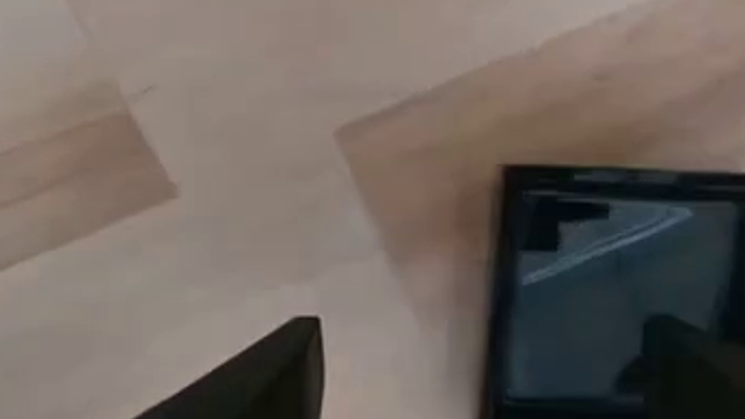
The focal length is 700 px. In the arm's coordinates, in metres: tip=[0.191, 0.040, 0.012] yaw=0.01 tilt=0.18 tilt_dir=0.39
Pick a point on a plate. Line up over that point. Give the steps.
Plate: at (592, 301)
Where the gripper would land: (457, 297)
Offset right in the picture ≈ 0.021 m
Offset up in the picture ≈ 0.004 m
Picture right, in the arm's axes = (cos(yaw), sin(yaw)) = (cos(0.01), sin(0.01)) = (1.000, 0.010)
Picture up, in the arm's axes = (-sin(yaw), cos(yaw)) = (-0.010, 1.000)
Move = offset right · picture right + offset up · picture up = 0.021 · (1.000, 0.010) + 0.004 · (-0.010, 1.000) = (0.021, 0.004) m
Target = tip + move = (0.191, 0.040) + (0.021, 0.004) = (0.212, 0.044) m
Distance to move = √(0.021² + 0.004²) = 0.021 m
Lined up already (within 0.02 m)? 0.021 ≥ 0.02, so no
